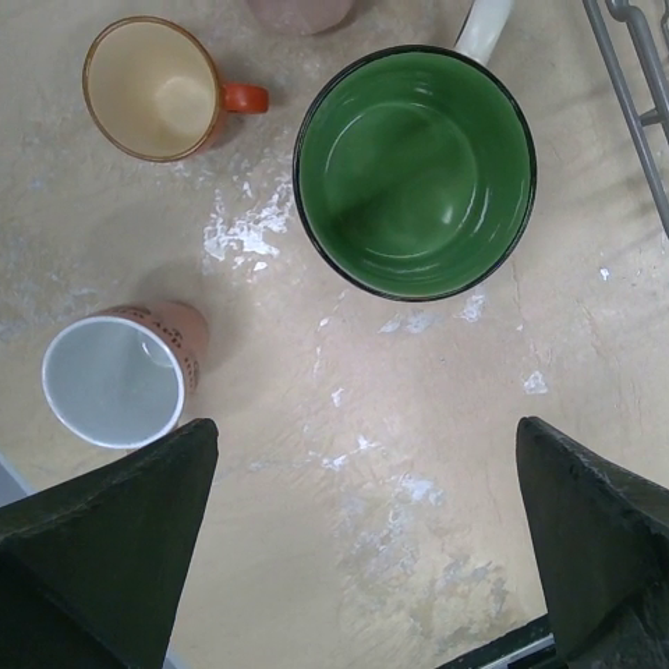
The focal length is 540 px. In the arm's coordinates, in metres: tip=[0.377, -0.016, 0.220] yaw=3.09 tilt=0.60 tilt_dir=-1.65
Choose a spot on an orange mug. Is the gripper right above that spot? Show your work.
Orange mug: at (158, 98)
Going straight down, the gripper lands at: (372, 304)
Gap right in the image ≈ -0.121 m
Gap up in the image ≈ 0.122 m
Image right, in the arm's axes = (cos(yaw), sin(yaw)) = (cos(3.09), sin(3.09)) = (-0.999, 0.052)
Image up, in the arm's axes = (-sin(yaw), cos(yaw)) = (-0.052, -0.999)
Move = gap right × image right + gap up × image up = -0.121 × (-0.999, 0.052) + 0.122 × (-0.052, -0.999) = (0.115, -0.128) m
Target = tip + move = (0.377, -0.016) + (0.115, -0.128) = (0.492, -0.144) m
Distance to move = √(0.115² + (-0.128)²) = 0.172 m
Lined up (within 0.02 m)? 0.172 ≥ 0.02, so no
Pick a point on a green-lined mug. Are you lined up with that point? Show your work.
Green-lined mug: at (414, 163)
Going straight down, the gripper lands at: (372, 304)
Gap right in the image ≈ 0.026 m
Gap up in the image ≈ 0.085 m
Image right, in the arm's axes = (cos(yaw), sin(yaw)) = (cos(3.09), sin(3.09)) = (-0.999, 0.052)
Image up, in the arm's axes = (-sin(yaw), cos(yaw)) = (-0.052, -0.999)
Move = gap right × image right + gap up × image up = 0.026 × (-0.999, 0.052) + 0.085 × (-0.052, -0.999) = (-0.030, -0.084) m
Target = tip + move = (0.377, -0.016) + (-0.030, -0.084) = (0.347, -0.100) m
Distance to move = √((-0.030)² + (-0.084)²) = 0.089 m
Lined up (within 0.02 m)? 0.089 ≥ 0.02, so no
